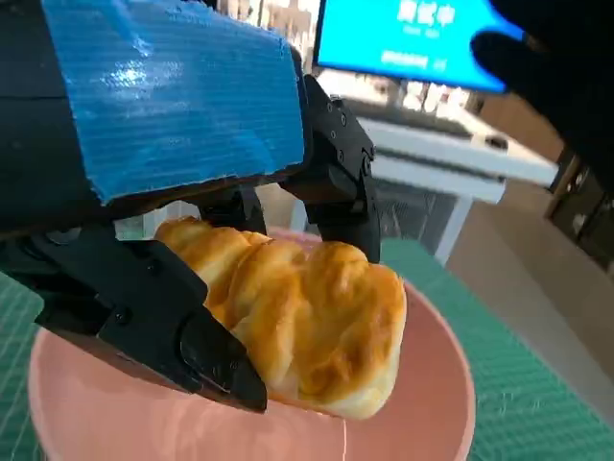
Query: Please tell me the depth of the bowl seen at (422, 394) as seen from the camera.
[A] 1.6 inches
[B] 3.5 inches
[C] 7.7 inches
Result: [C]
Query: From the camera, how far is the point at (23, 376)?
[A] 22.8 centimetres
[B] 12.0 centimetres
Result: [A]
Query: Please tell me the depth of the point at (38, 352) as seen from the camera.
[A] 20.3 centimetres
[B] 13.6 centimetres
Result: [B]
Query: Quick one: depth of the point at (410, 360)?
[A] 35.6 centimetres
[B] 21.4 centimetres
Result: [B]
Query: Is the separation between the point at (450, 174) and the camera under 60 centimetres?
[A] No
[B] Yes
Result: [A]
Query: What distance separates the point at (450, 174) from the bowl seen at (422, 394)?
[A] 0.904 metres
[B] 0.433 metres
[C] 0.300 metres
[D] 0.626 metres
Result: [A]
